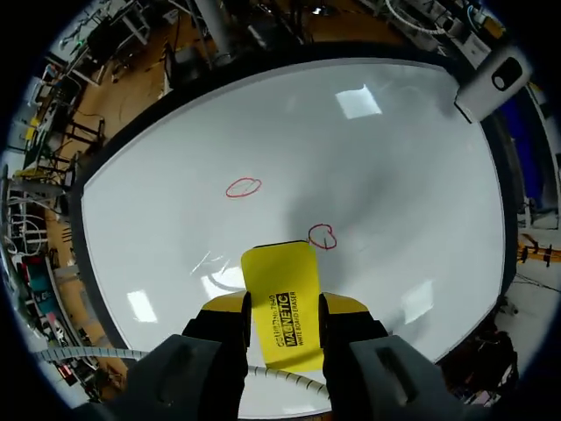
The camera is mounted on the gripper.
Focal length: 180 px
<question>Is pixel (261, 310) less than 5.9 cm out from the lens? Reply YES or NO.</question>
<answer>NO</answer>
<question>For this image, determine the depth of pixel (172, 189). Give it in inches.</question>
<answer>8.1</answer>
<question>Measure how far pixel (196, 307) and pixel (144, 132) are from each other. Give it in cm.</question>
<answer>27.5</answer>
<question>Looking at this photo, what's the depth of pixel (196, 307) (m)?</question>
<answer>0.204</answer>
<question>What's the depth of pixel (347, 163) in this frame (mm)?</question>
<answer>198</answer>
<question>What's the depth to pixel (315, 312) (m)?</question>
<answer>0.099</answer>
